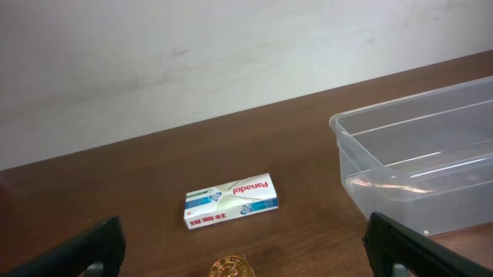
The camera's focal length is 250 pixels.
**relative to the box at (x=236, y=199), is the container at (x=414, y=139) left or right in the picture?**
right

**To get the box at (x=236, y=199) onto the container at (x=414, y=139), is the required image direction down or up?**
up

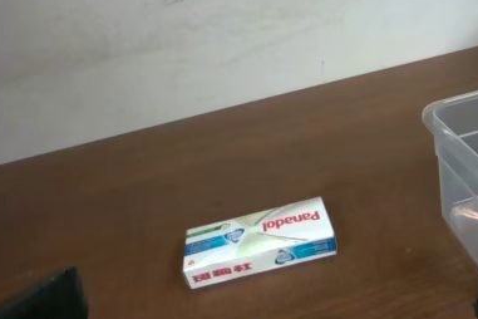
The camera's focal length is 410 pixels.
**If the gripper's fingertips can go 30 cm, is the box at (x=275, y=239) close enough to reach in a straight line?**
yes

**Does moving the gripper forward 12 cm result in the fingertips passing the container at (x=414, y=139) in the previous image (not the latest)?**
no

